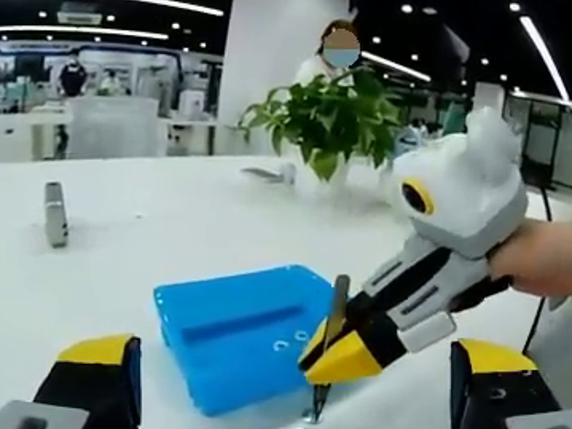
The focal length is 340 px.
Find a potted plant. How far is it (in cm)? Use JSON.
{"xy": [335, 122], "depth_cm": 75.0}
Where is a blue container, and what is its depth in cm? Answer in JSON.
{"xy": [236, 330], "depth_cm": 31.1}
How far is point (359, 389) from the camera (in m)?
0.25
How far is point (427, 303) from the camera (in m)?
0.18
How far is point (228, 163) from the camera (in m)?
1.16
